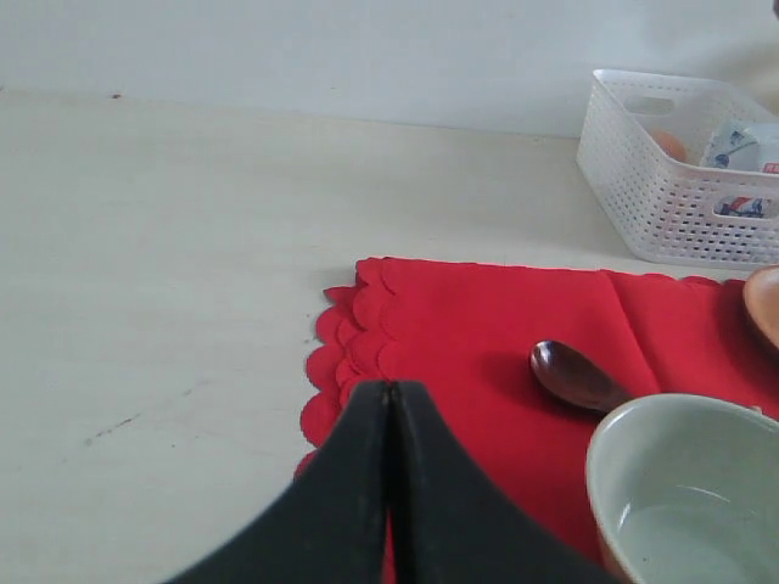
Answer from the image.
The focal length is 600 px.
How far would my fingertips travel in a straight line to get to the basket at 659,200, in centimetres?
I estimate 40.4 centimetres.
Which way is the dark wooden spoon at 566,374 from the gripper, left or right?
The dark wooden spoon at 566,374? right.
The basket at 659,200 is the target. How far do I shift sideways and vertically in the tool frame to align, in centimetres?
It's 20.5 centimetres right and 4.3 centimetres down in the gripper's frame.
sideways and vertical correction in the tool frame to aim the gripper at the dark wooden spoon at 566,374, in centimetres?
It's 10.4 centimetres right and 11.3 centimetres down.
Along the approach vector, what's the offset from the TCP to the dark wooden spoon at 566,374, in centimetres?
20.9 centimetres more.
